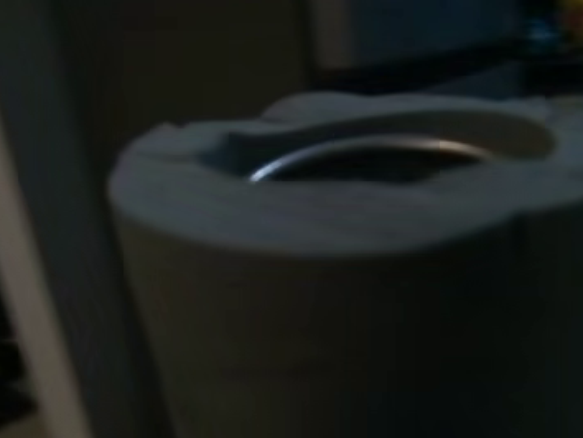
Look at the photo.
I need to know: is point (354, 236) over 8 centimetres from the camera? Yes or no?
No.
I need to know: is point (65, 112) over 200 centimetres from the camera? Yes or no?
No.
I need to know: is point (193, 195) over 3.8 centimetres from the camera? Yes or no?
Yes.
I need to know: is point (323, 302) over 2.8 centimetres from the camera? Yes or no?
Yes.
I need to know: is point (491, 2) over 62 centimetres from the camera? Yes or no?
Yes.
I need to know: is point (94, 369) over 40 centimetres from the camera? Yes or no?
Yes.
